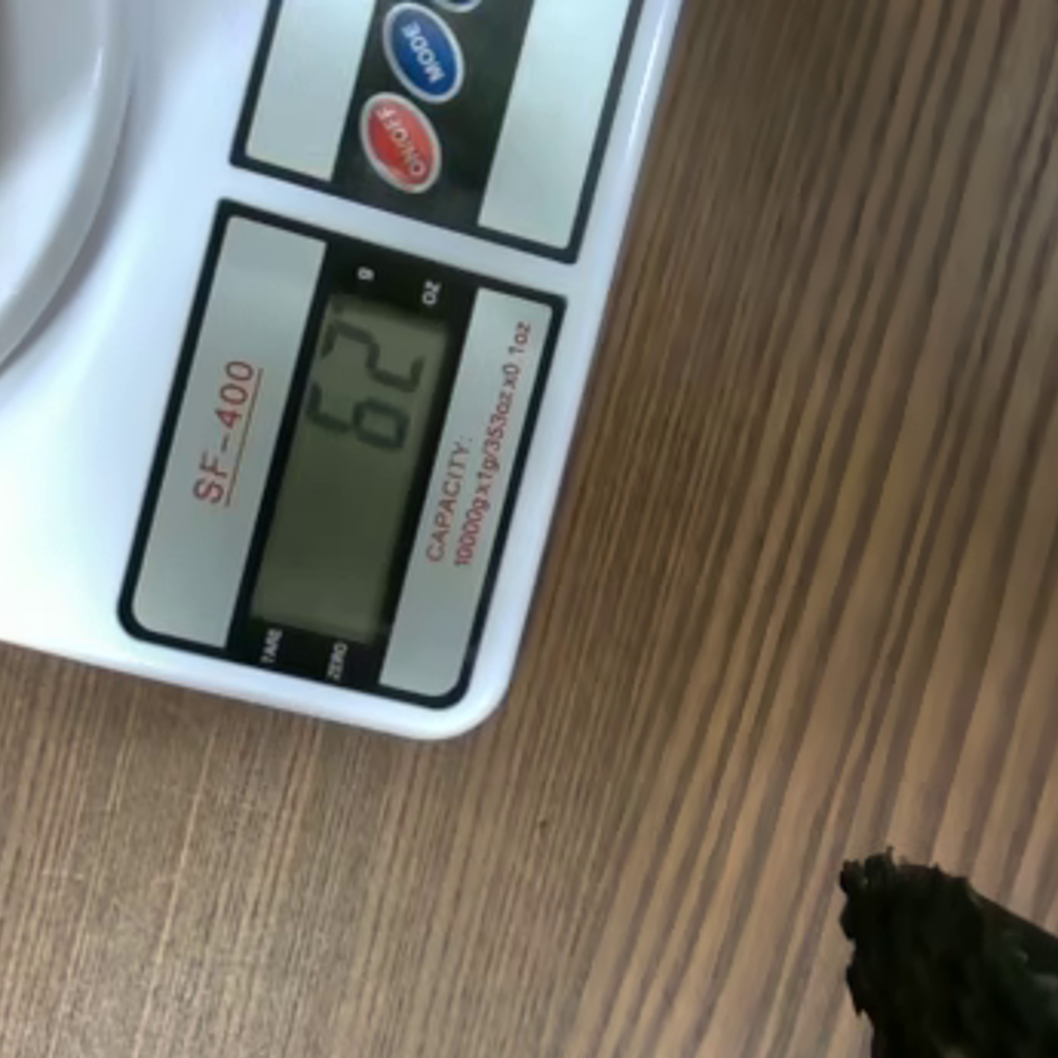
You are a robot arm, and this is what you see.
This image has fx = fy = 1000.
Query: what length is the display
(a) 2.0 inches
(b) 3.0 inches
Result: a
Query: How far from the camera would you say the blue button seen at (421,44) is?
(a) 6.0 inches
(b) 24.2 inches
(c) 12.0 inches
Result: a
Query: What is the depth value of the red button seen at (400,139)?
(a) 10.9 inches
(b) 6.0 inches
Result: b
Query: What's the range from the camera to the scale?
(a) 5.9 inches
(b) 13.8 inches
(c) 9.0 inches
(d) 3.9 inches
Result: a
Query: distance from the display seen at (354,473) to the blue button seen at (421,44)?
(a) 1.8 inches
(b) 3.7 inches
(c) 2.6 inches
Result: c
